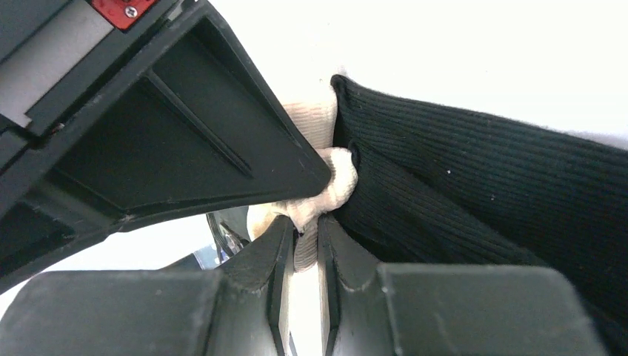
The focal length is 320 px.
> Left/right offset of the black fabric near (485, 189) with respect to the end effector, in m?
0.052 right
